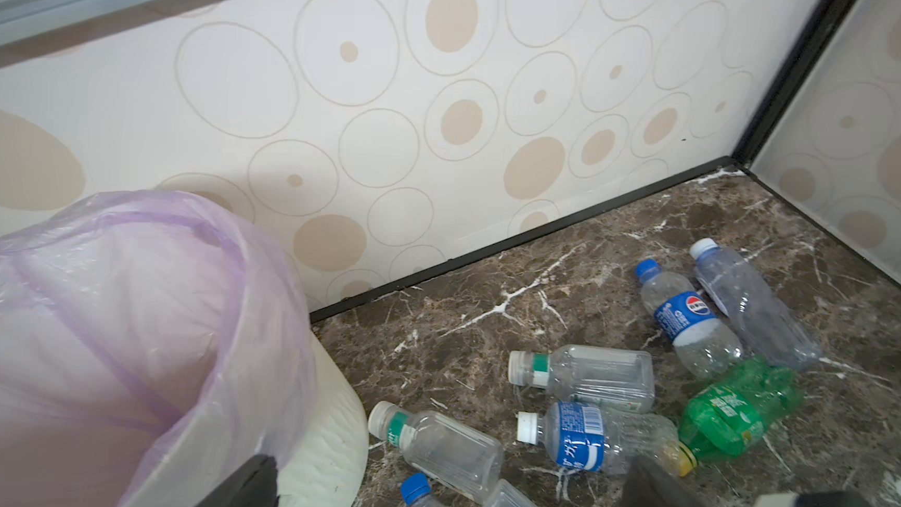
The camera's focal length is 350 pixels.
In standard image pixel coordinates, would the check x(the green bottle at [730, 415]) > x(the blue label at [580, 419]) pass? Yes.
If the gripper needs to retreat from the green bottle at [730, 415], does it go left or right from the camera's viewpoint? Left.
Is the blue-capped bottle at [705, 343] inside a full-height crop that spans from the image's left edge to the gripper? No.
